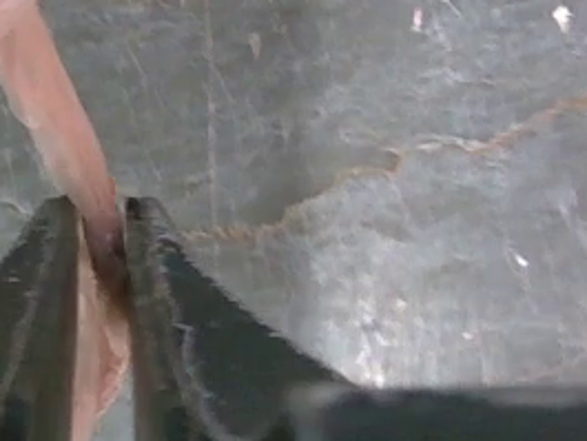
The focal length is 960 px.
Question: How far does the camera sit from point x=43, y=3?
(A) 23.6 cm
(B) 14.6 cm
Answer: (A)

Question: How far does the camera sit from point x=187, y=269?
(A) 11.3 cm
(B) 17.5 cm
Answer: (A)

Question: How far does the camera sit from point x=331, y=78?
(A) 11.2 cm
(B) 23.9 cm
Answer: (B)

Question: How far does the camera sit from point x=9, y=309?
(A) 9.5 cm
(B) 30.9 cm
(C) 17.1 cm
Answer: (A)

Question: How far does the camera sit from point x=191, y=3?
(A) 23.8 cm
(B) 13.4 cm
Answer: (A)

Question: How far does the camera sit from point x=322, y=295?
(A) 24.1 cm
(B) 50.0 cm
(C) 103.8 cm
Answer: (A)

